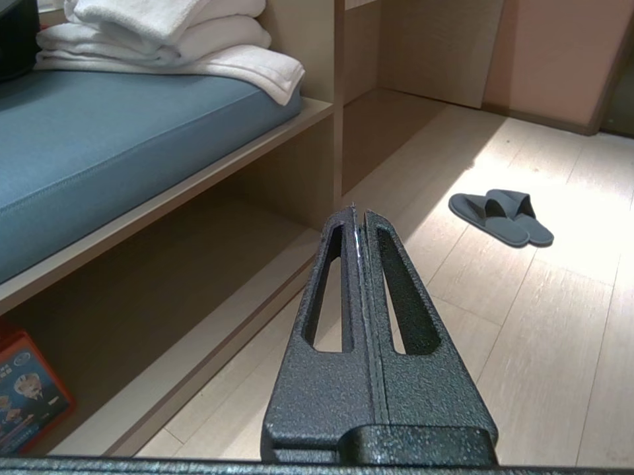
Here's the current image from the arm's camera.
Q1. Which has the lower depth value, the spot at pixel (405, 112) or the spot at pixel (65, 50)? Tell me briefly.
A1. That's the spot at pixel (65, 50).

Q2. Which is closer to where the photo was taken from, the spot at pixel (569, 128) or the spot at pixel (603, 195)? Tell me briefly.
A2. Going with the spot at pixel (603, 195).

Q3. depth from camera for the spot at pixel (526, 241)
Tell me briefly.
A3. 1.19 meters or so.

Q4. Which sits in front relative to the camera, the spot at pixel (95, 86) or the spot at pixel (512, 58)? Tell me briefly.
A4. The nearer one is the spot at pixel (95, 86).

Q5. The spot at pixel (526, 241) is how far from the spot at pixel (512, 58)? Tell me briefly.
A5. They're about 0.94 meters apart.

